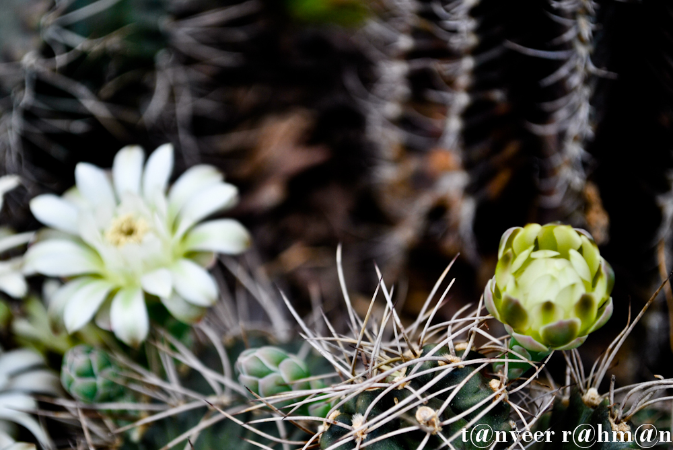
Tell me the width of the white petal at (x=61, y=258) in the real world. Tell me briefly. That'd be about 0.3 in.
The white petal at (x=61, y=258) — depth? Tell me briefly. I'd estimate 5.3 in.
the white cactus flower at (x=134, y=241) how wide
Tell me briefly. 1.8 in wide.
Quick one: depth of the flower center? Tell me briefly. The camera is 5.4 in from the flower center.
